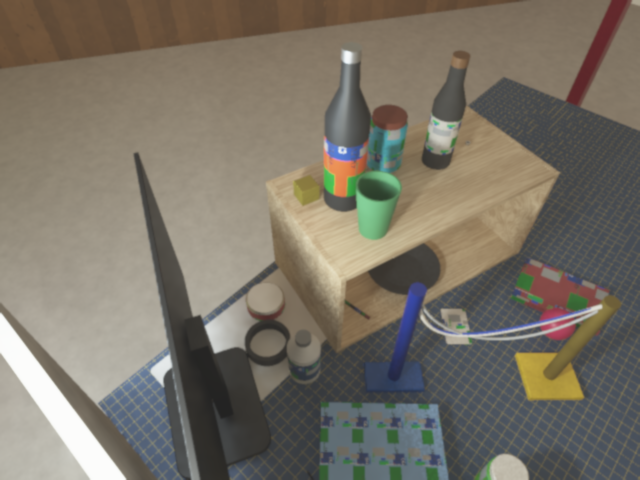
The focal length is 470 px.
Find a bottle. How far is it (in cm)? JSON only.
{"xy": [446, 115], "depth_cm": 85.7}
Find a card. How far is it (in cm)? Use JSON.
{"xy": [457, 323], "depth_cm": 101.7}
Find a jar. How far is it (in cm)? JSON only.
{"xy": [387, 138], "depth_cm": 87.3}
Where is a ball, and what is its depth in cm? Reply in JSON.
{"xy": [562, 332], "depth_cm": 94.9}
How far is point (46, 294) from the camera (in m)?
2.09
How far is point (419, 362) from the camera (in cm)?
94.2
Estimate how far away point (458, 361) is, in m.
0.96
